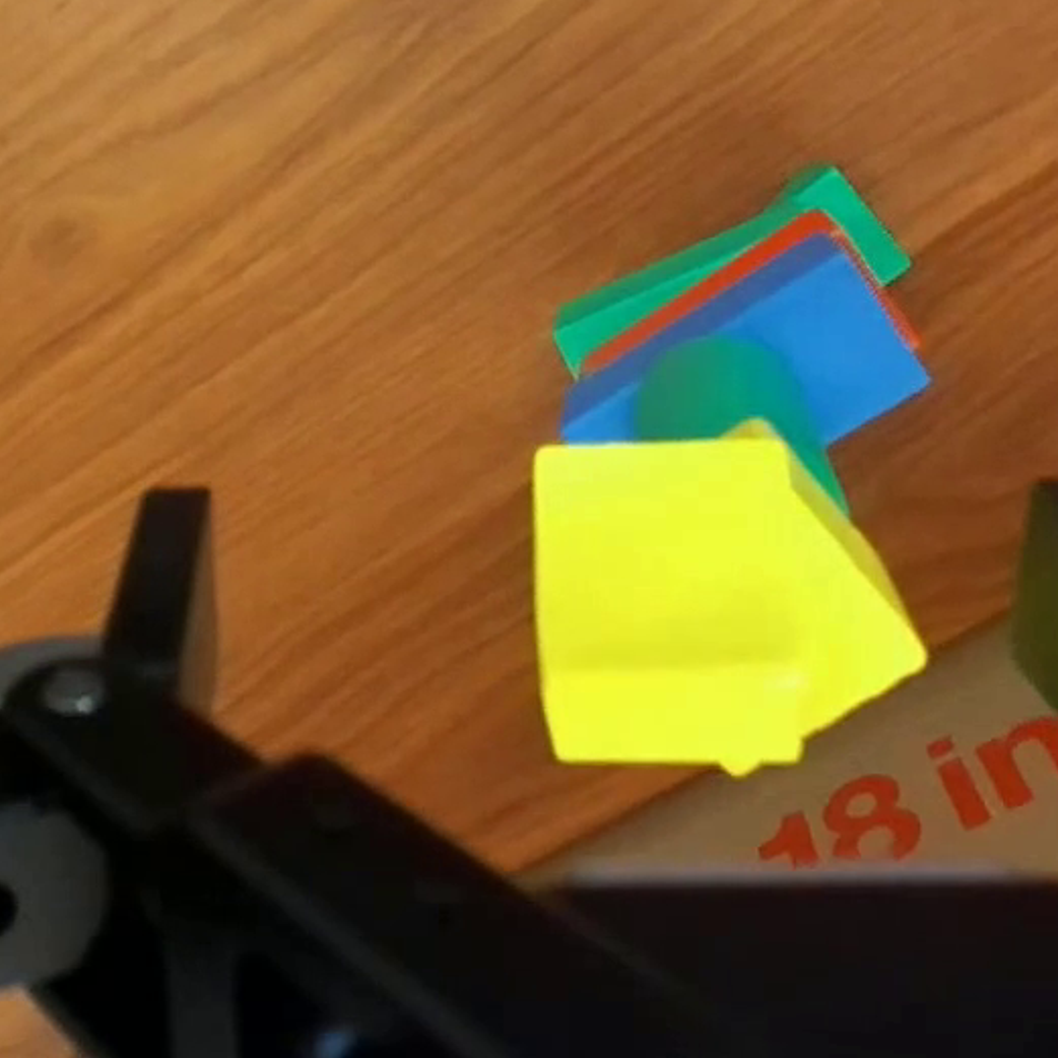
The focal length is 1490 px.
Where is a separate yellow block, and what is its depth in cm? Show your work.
Location: (721, 614)
Opposite edges: (538, 621), (889, 582)
Size in pixels = √((889 - 538)² + (621 - 582)²) = 353 px
Actual size ≈ 4.1 cm
Distance from the camera = focal length × actual size / size in pixels = 1490 × 4.1 / 353 = 17.3 cm
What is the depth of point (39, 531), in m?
0.43
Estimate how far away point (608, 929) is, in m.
0.09
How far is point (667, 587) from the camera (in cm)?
17.1
